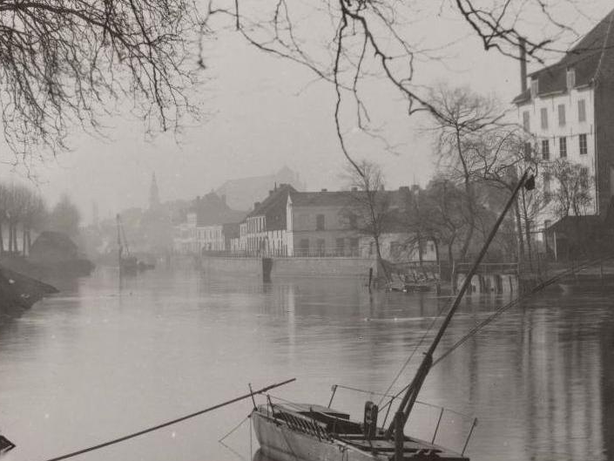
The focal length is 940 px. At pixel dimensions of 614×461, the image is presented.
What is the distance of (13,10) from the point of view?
10.0 metres

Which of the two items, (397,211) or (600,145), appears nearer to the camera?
(600,145)

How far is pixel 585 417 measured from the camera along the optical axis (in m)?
18.6

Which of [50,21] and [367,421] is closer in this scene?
[50,21]

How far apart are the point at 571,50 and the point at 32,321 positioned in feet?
137

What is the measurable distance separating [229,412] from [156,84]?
12332mm

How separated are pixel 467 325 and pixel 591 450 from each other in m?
21.9

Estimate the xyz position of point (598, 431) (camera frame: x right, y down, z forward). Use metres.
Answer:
(5.41, 3.73, 17.28)

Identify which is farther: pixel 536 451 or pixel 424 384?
pixel 424 384

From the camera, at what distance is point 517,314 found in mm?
43553

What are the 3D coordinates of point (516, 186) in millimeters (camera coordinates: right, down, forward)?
(2394, -497, 10655)

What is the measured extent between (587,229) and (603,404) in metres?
38.4

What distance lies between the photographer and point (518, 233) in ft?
189

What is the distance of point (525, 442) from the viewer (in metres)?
16.6

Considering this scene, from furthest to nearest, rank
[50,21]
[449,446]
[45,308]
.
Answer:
[45,308] > [449,446] > [50,21]

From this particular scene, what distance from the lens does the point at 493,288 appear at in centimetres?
5624

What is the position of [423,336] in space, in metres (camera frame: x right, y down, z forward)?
(4.09, 3.72, 32.78)

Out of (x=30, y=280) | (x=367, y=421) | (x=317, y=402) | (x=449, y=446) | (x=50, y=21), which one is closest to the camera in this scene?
(x=50, y=21)

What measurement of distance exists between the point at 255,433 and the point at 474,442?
12.8 feet

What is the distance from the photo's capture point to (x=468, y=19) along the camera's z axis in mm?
4980

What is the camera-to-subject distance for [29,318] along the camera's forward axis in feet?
148

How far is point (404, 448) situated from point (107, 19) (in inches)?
297

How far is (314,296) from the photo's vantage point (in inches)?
2348
